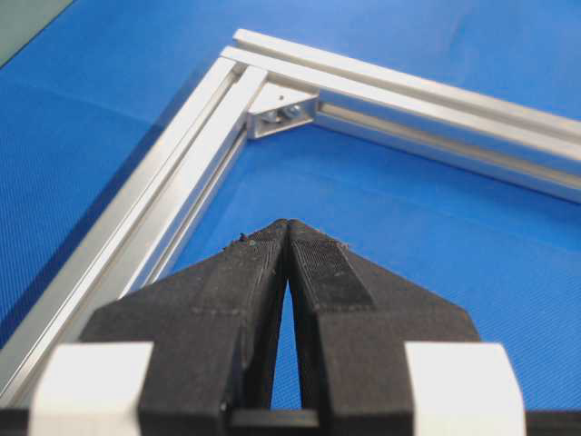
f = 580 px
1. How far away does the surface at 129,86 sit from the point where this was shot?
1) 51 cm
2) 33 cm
2
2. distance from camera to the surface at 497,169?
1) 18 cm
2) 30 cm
2
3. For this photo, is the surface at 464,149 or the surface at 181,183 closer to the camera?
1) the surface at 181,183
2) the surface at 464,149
1
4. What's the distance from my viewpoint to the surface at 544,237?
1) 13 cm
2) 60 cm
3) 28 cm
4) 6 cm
3
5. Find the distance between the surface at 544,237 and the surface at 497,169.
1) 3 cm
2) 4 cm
2
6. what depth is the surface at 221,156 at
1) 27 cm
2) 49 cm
1
